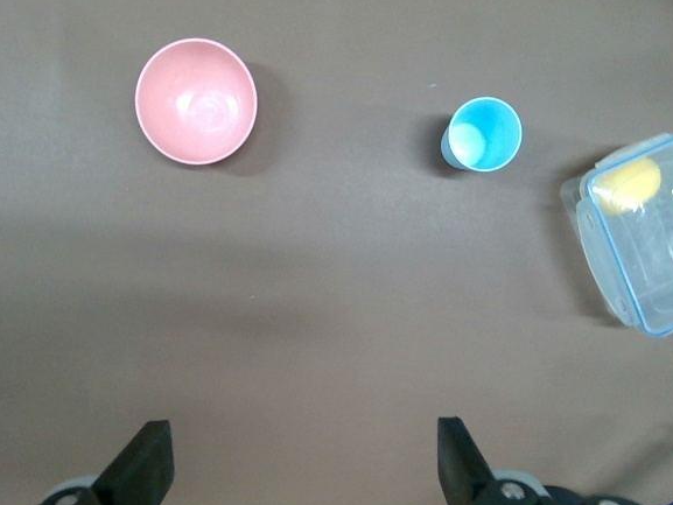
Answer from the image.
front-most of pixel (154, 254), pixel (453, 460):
Pixel (453, 460)
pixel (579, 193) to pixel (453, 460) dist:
0.482 m
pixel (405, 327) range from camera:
0.565 m
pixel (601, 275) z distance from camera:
0.515 m
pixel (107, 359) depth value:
0.571 m
